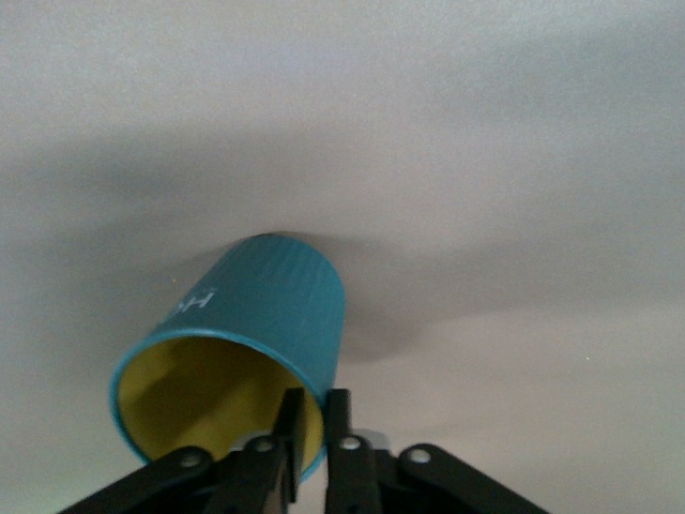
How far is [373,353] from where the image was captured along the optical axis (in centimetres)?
24.9

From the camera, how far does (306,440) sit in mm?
154

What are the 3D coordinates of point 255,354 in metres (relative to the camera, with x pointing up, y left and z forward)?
(-0.052, 0.048, 0.223)

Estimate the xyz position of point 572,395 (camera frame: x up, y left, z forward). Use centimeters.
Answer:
(-8.8, -14.6, 26.5)

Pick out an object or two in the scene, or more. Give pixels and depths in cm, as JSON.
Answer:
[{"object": "cup", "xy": [253, 343], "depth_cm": 13.3}]

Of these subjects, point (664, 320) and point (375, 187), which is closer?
point (375, 187)

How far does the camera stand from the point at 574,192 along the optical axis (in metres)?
0.209

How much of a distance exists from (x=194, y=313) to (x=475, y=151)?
0.147 m

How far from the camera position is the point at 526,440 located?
0.921 feet

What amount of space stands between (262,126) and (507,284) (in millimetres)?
155

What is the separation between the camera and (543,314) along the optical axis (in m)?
0.239

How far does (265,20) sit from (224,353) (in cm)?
15.9

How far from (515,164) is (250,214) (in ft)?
0.441

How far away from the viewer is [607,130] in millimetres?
196

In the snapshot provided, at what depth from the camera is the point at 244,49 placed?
181 mm

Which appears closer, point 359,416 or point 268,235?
point 268,235

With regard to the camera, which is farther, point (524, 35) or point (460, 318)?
point (460, 318)

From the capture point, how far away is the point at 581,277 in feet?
0.752
